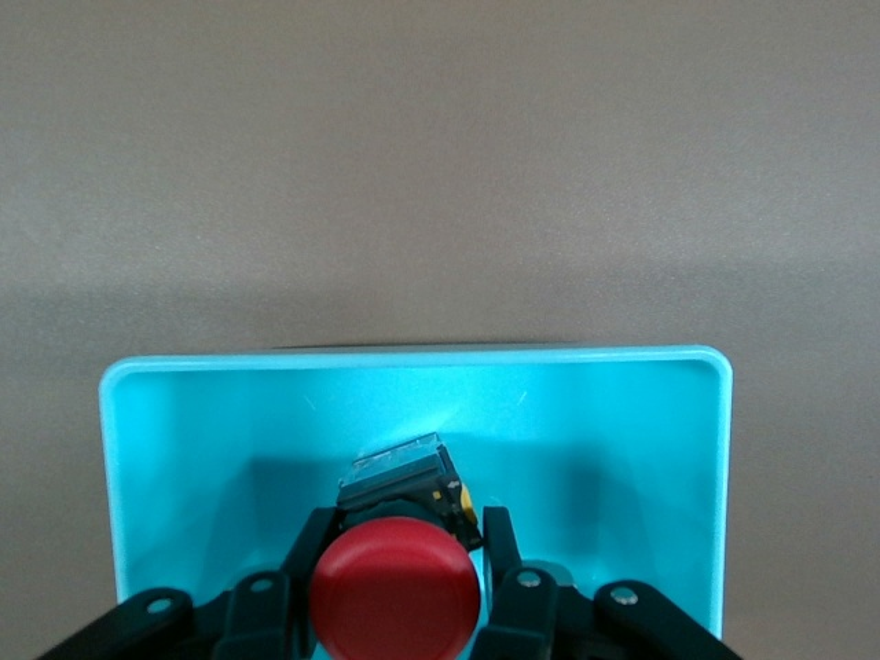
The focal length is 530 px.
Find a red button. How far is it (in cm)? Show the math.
Position in the image: (395, 585)
Opposite edges: (311, 588), (479, 588)
Size in the image = 479 − 311 = 168 px
True size ≈ 3.8 cm
Depth = focal length × true size ÷ size in the image = 530 × 3.8 ÷ 168 = 12.0 cm
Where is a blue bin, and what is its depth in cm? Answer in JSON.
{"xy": [600, 443], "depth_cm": 19.2}
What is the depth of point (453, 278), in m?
0.189
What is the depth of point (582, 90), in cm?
18.5
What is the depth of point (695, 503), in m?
0.136
